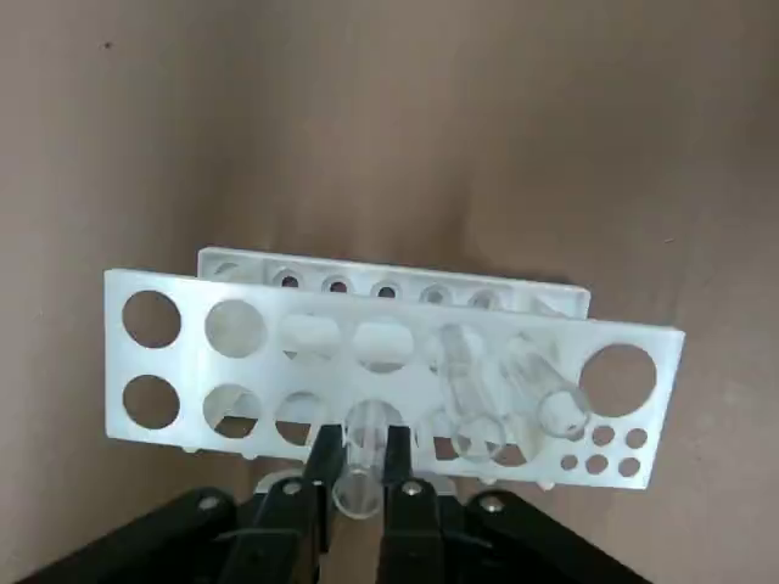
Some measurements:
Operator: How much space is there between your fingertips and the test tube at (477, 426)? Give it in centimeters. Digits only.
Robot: 4.4
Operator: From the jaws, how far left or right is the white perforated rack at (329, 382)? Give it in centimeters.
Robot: 1.6 to the left
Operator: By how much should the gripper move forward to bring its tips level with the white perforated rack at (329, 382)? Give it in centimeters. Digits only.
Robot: 2.4
